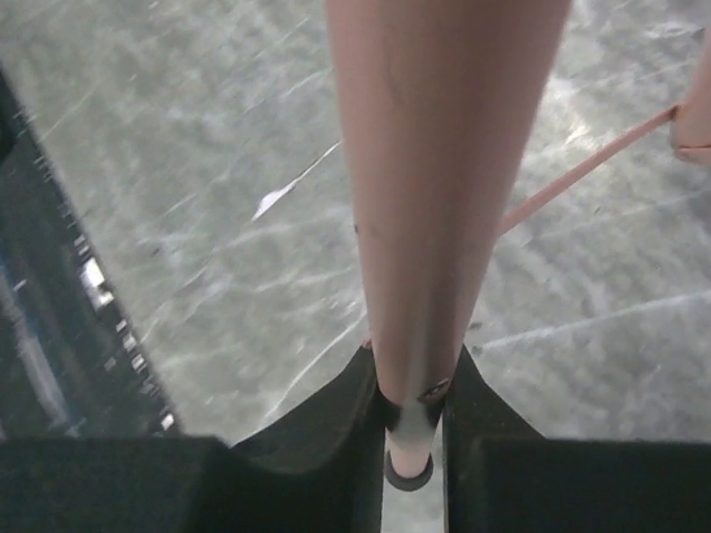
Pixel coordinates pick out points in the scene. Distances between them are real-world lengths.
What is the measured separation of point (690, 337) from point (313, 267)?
0.176m

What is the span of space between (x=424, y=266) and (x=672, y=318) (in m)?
0.190

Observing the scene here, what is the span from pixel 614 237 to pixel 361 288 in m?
0.119

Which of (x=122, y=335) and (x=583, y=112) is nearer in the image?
(x=583, y=112)

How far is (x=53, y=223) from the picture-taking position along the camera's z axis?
1.237 feet

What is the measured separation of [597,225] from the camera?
0.225m

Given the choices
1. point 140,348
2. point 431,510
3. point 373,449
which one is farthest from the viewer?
point 140,348

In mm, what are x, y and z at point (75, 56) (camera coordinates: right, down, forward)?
(-171, -131, 379)

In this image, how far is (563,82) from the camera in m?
0.235

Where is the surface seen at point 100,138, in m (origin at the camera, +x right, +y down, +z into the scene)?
(-0.151, -0.077, 0.365)

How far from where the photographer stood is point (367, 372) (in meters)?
0.111

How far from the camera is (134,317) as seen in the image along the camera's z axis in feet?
1.126

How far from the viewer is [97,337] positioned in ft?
1.163

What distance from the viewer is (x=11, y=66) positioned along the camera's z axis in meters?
0.408

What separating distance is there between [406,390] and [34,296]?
34.8 centimetres

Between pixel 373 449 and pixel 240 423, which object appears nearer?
pixel 373 449

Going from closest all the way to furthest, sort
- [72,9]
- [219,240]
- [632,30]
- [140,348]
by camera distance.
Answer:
[632,30], [219,240], [140,348], [72,9]

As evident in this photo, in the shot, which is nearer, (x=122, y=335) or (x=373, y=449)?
(x=373, y=449)

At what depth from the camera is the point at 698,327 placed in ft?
0.668

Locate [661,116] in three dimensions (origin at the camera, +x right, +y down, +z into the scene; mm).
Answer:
(125, -62, 214)

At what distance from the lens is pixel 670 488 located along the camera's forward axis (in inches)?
1.16

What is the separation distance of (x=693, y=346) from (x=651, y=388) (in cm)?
2.3

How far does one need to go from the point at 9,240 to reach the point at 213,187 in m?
0.161
